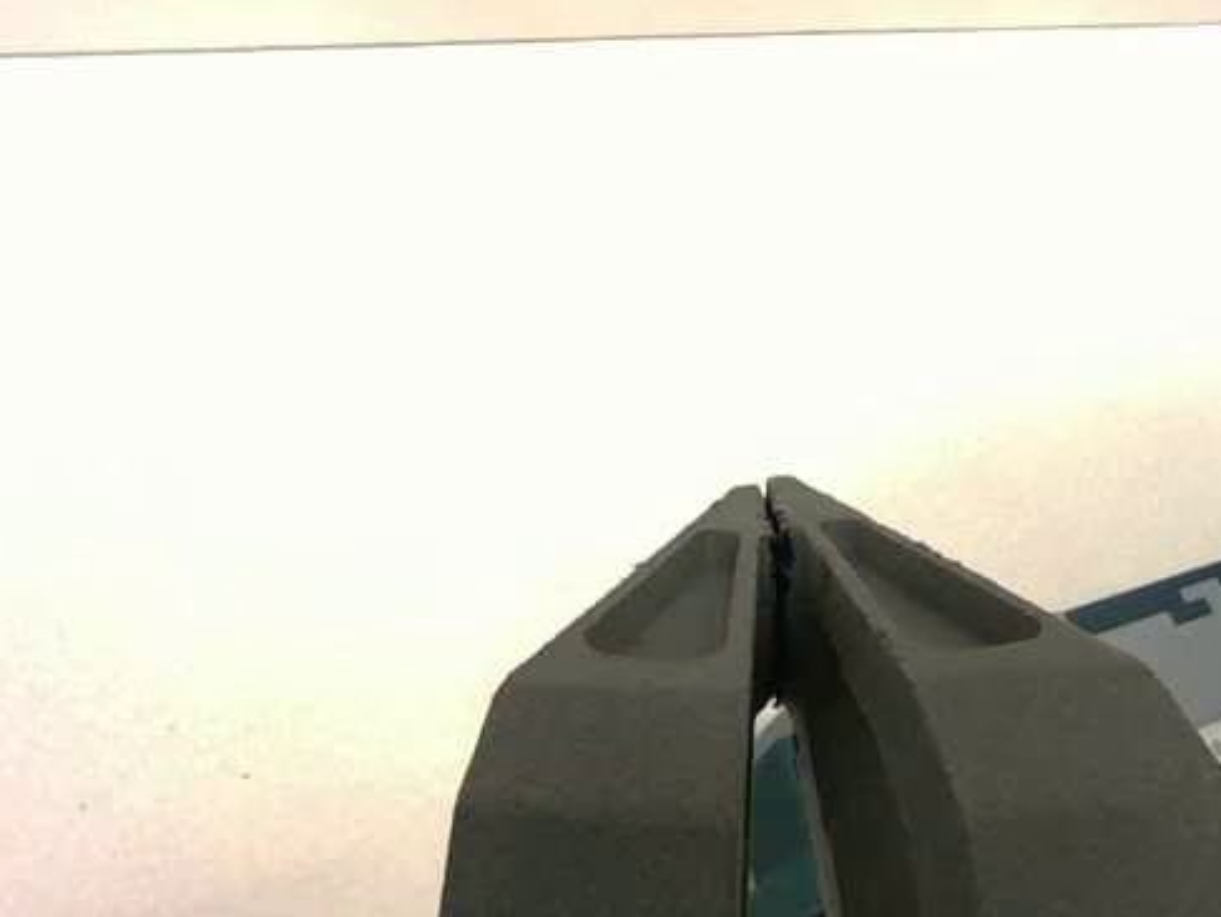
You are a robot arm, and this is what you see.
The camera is 16.3 inches above the work surface.
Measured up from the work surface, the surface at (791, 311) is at 0.0 inches.
